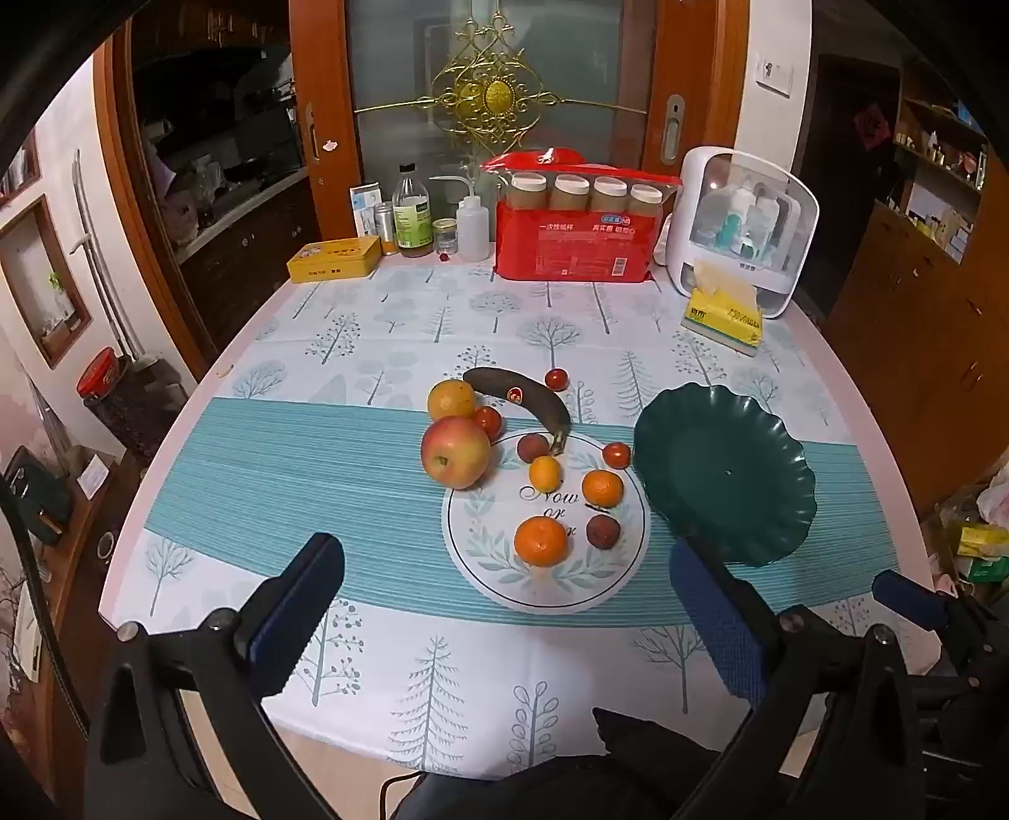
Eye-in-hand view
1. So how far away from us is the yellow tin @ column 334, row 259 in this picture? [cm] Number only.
65.3
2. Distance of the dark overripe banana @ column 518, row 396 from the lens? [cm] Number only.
43.8
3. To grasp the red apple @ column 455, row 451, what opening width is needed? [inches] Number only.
2.6
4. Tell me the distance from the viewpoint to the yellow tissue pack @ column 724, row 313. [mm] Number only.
522
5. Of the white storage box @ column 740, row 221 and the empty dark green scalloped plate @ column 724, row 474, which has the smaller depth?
empty dark green scalloped plate
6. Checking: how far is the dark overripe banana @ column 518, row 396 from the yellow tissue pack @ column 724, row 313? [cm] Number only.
37.4
